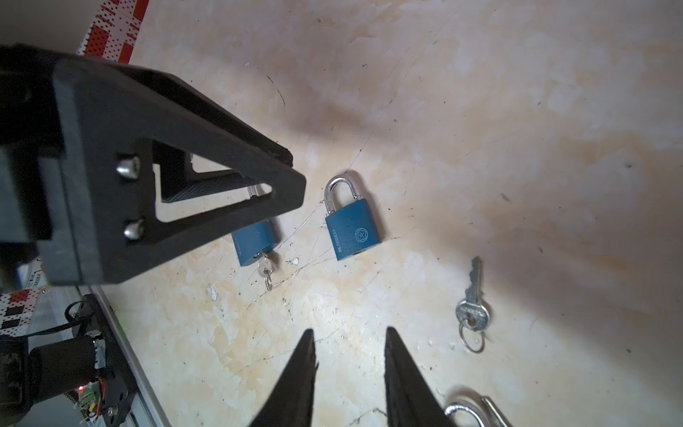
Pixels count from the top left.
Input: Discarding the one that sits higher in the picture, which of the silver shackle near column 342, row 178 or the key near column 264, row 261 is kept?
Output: the key
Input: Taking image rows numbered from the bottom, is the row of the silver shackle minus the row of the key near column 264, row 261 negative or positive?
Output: positive
